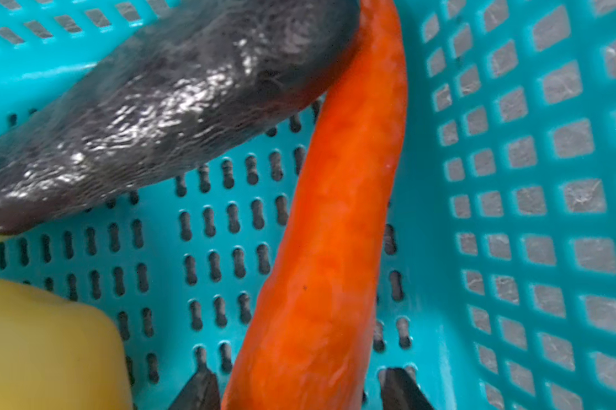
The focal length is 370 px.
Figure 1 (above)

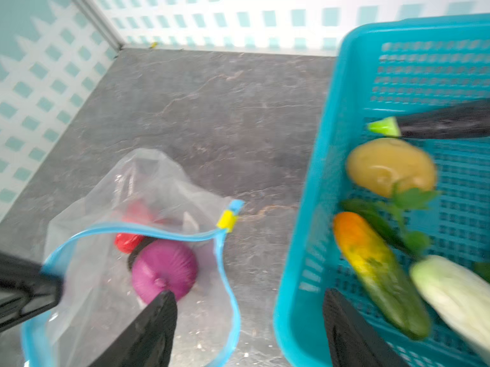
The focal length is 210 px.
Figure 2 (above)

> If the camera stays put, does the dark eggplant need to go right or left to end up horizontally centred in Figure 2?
left
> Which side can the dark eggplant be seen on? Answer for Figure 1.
left
